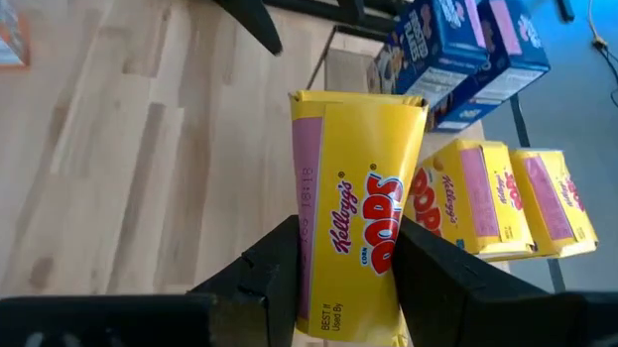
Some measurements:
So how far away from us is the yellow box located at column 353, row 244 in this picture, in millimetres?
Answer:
84 millimetres
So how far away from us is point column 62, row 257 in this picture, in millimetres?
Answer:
352 millimetres
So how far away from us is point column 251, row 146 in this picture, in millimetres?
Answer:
454 millimetres
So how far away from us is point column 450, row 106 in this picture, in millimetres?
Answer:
309 millimetres
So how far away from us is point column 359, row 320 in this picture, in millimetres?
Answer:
85 millimetres
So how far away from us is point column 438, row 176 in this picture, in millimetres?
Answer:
220 millimetres
